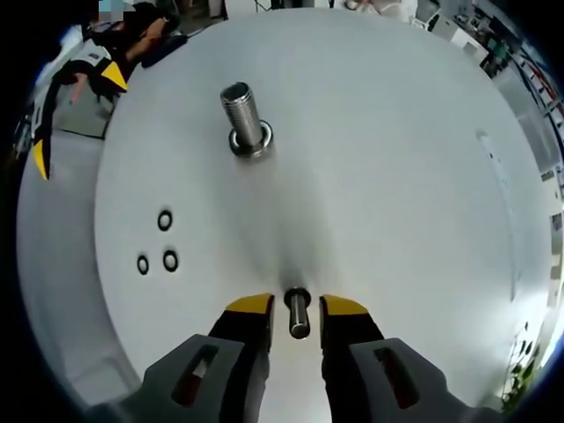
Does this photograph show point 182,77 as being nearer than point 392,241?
No

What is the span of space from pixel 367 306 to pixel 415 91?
269mm

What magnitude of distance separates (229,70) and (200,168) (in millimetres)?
146

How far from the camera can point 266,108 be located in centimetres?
16.1

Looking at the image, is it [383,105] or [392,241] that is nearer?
[392,241]

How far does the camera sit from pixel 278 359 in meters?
0.119

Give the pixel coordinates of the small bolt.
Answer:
(298, 319)

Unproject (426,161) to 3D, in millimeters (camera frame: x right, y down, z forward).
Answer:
(140, -55, 147)

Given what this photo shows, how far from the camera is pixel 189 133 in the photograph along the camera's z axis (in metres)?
0.160

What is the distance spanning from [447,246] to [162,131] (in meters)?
0.325

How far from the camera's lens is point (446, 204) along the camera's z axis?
5.45 inches

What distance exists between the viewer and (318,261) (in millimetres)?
134

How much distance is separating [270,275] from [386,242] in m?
0.094

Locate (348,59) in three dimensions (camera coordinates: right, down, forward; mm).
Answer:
(81, -213, 179)

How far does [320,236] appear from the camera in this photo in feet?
0.450

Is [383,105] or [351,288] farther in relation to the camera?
[383,105]

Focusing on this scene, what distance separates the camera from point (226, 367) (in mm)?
42

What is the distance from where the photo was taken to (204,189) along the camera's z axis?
0.147 meters
